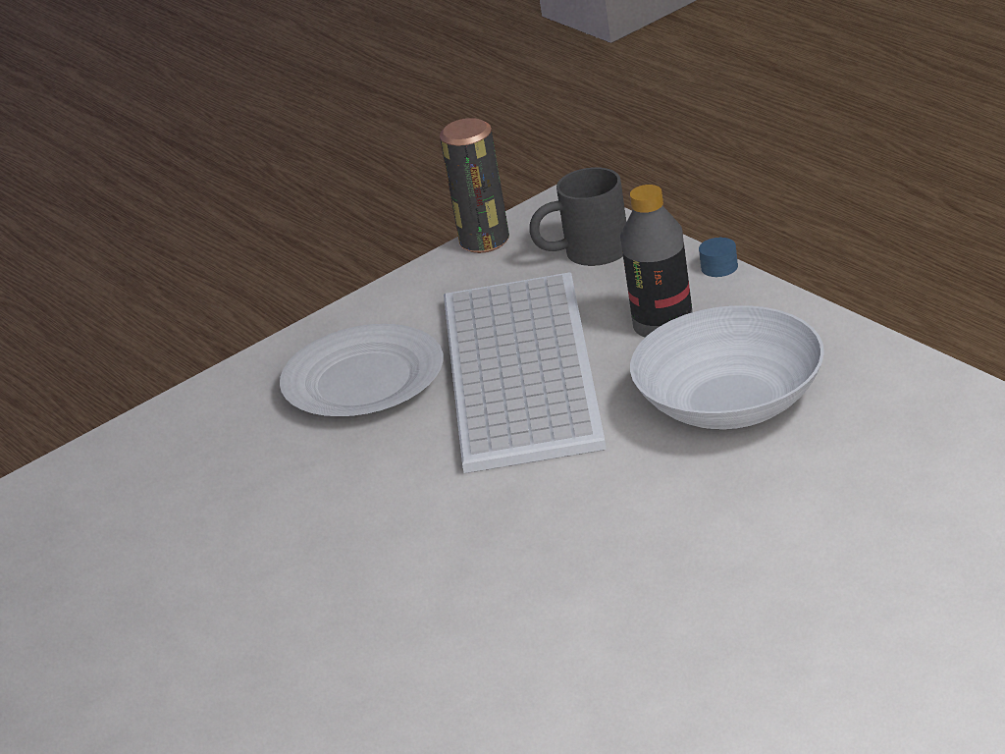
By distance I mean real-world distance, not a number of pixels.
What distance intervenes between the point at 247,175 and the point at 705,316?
2.48 m

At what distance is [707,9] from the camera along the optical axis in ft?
16.17

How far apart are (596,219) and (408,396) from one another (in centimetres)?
29.4

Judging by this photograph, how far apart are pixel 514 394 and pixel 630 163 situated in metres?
2.24

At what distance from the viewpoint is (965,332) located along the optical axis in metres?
3.80

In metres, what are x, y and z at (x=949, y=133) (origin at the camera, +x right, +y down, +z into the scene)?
(0.806, -0.440, 4.344)

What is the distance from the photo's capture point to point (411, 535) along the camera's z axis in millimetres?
2108

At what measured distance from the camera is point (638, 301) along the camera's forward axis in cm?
229.9

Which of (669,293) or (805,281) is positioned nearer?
(669,293)

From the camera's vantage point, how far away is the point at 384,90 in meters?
4.84

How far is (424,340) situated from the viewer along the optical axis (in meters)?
2.35

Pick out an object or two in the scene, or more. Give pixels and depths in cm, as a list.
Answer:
- bowl [727,365]: 224.4 cm
- can [474,185]: 245.3 cm

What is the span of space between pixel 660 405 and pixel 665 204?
217.2cm

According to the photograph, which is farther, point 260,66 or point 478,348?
point 260,66

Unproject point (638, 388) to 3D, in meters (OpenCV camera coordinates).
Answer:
(0.122, 0.010, 2.160)

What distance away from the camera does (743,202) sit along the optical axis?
424.6 centimetres

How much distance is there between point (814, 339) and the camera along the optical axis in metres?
2.19

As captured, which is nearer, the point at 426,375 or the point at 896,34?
the point at 426,375
